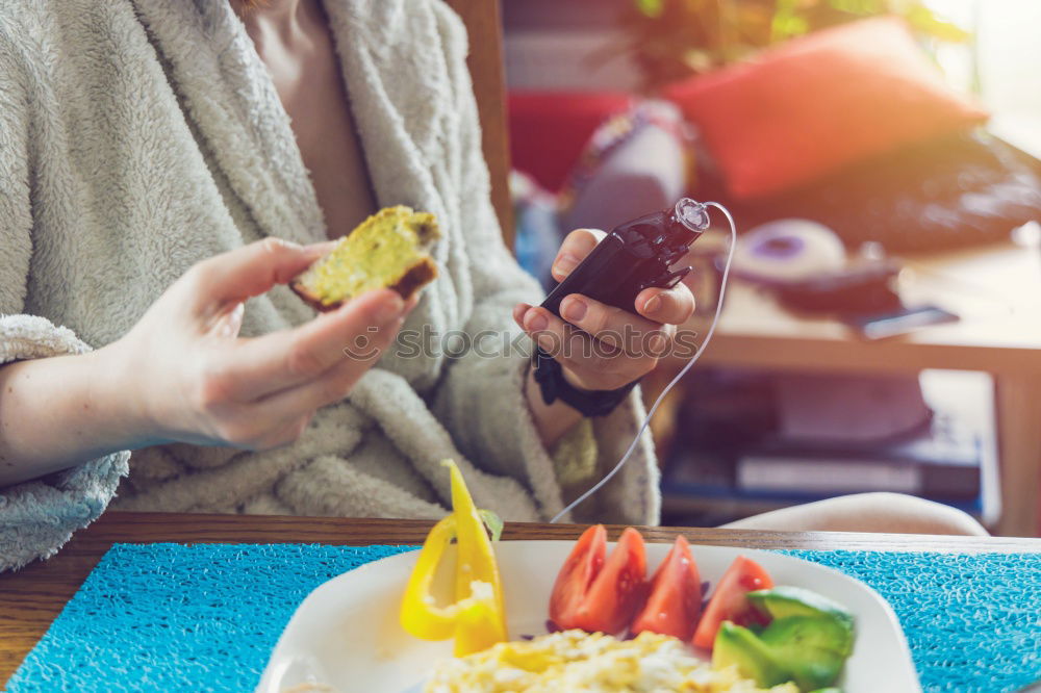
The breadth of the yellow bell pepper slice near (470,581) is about 4 cm.
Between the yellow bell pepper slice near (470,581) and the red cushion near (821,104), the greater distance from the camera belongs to the red cushion.
